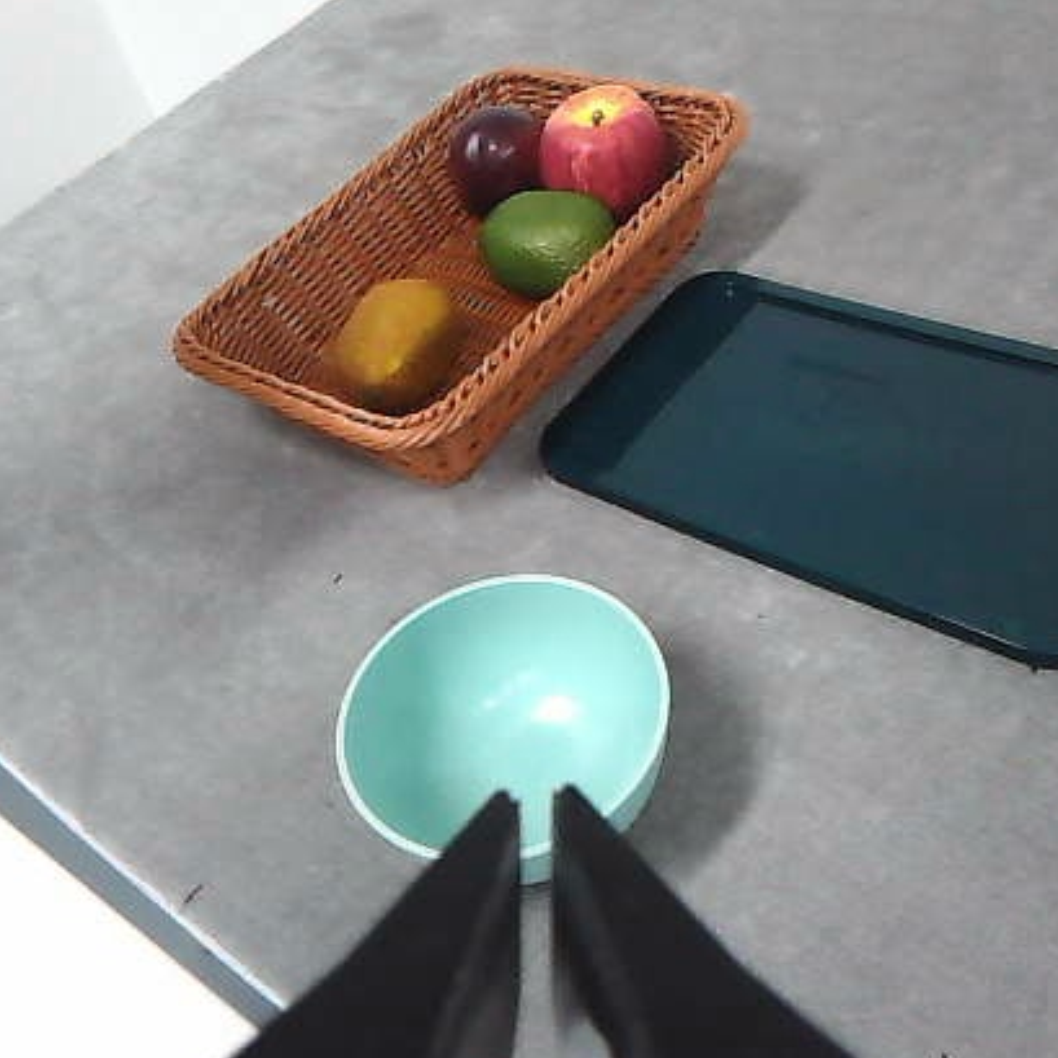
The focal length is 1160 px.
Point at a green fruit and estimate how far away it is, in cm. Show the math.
Position in the image: (541, 239)
Endpoints: (495, 277), (582, 195)
Span in the image = sqrt((582 - 495)**2 + (277 - 195)**2) = 120 px
Physical span ~ 6.2 cm
Distance from the camera = focal length * physical span / span in the image = 1160 * 6.2 / 120 = 59.9 cm
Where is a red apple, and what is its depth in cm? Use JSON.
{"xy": [611, 143], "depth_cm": 60.8}
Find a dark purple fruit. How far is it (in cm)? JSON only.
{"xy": [497, 156], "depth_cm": 64.7}
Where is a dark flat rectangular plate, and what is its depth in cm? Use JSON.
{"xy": [885, 461], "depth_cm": 51.4}
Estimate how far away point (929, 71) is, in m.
0.720
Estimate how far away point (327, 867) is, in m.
0.446
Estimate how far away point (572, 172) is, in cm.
61.7
